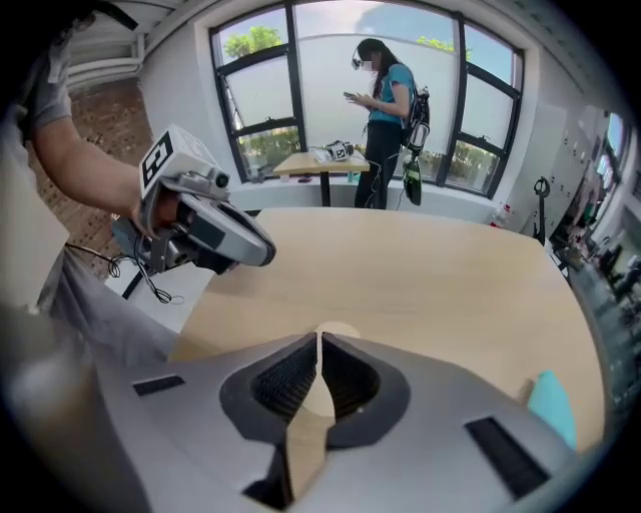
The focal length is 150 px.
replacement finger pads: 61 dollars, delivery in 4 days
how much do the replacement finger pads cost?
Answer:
they cost 61 dollars.
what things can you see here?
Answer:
there's a light wooden table, a smaller table with some gear on it, a person by big windows, someone's arm with a handheld gripper device, a brick wall and a teal object at the table's edge.
What's the camera's distance to the wooden table at <431, 282>? Use a full sentence.
Answer:
The z-distance from the camera to the wooden table at <431, 282> is 0.205 meters.
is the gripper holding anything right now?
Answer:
it doesn't look like it's holding anything, just the table showing between its dark jaws.
At what distance from the camera does the spot at <269, 160> appear? Use a full sentence.
Answer:
The spot at <269, 160> has a depth from the camera of 1.688 meters.
I want to know how far the spot at <338, 203> is from the camera. Use a full sentence.
Answer:
Along the camera's viewing axis, the spot at <338, 203> is 1.641 meters out.
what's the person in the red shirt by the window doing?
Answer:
the shirt is actually blue, and they're standing there looking down with something in their hands.
camera-to-spot at <331, 226> minus camera-to-spot at <331, 326>? Use a full sentence.
Answer:
The distance from the camera to the spot at <331, 226> exceeds that to the spot at <331, 326> by 0.143 meters.
